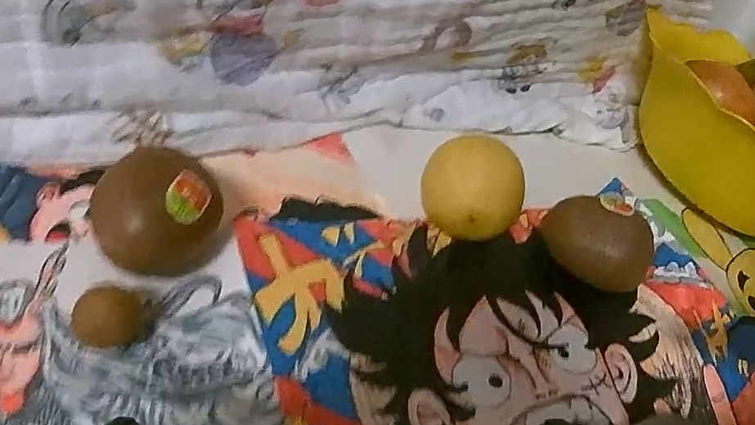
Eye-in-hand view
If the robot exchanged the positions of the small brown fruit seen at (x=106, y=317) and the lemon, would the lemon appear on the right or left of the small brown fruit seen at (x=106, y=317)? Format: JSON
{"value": "left"}
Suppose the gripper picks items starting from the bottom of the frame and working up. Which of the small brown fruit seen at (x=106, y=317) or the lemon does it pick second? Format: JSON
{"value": "the lemon"}
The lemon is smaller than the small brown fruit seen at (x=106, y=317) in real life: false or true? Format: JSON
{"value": "false"}
